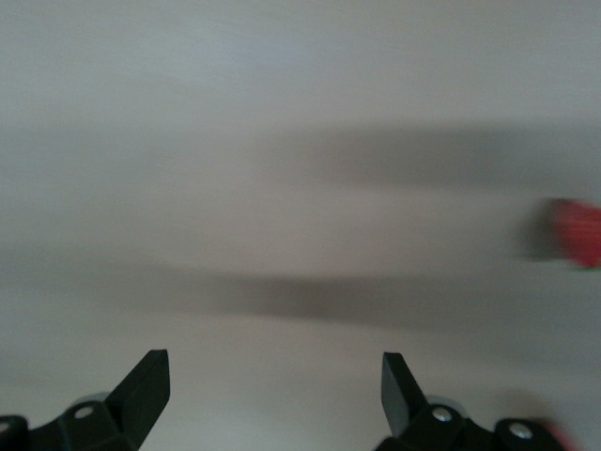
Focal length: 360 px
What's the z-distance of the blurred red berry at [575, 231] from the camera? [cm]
It's roughly 18.5 cm from the lens.
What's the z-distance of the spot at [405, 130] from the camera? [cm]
It's roughly 19.0 cm from the lens.
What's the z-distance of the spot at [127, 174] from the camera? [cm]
It's roughly 21.8 cm from the lens.
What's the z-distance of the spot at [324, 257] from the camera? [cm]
It's roughly 22.0 cm from the lens.
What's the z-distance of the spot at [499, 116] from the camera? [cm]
It's roughly 18.2 cm from the lens.
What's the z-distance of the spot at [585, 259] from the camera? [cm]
It's roughly 18.6 cm from the lens.
